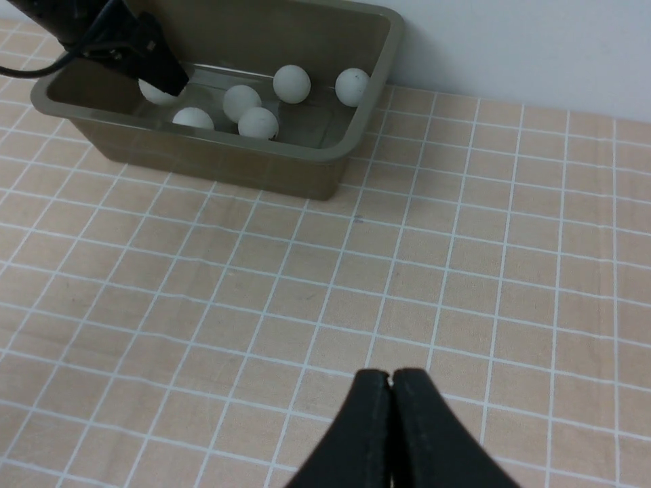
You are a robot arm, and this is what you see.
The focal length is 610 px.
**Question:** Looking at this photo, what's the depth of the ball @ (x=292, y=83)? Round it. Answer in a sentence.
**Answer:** From the lens, the ball @ (x=292, y=83) is about 64 cm away.

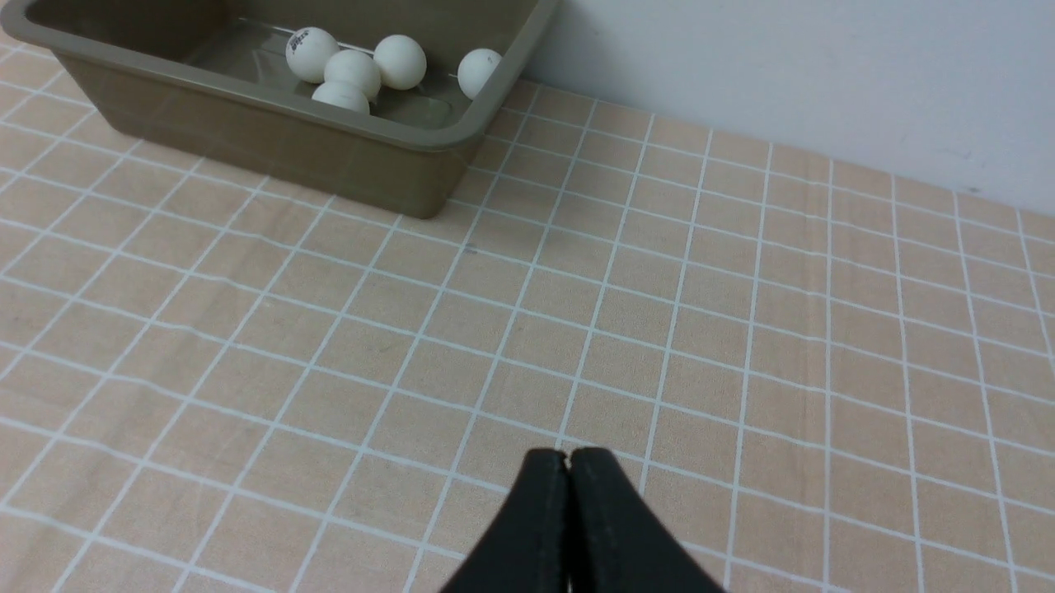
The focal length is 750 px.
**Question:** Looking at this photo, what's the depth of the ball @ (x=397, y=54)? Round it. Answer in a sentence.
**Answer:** From the lens, the ball @ (x=397, y=54) is about 56 cm away.

